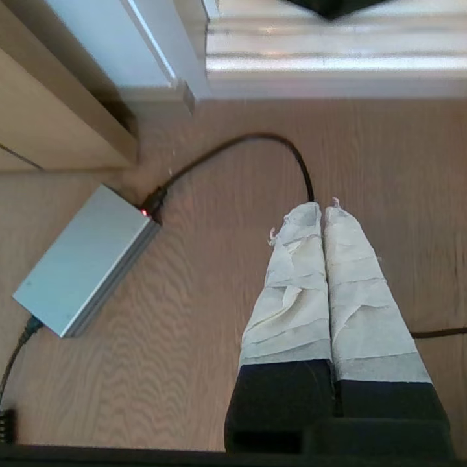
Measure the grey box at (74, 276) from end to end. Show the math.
True span ~ 21.2 cm
Edges: (41, 320), (131, 205)
Span in the image = sqrt((131 - 41)**2 + (320 - 205)**2) = 146 px
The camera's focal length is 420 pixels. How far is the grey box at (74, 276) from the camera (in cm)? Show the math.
Depth = focal length * true span / span in the image = 420 * 21.2 / 146 = 61.0 cm
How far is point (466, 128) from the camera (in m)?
0.671
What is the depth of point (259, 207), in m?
0.670
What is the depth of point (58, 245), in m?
0.624
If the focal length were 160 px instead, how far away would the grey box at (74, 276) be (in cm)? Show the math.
Depth = focal length * true span / span in the image = 160 * 21.2 / 146 = 23.2 cm
